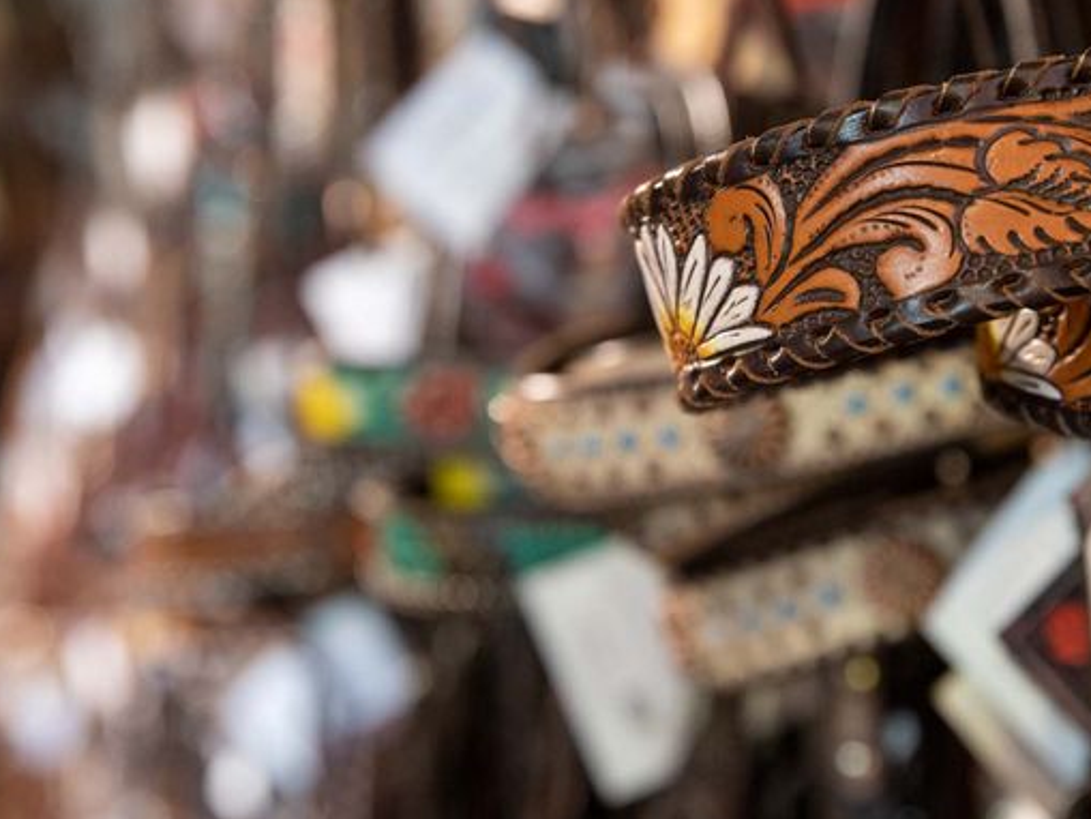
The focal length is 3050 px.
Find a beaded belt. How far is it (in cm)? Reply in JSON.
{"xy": [725, 449], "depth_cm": 78.2}
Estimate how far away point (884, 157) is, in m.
0.57
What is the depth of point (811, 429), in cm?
76.9
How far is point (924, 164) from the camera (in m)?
0.57
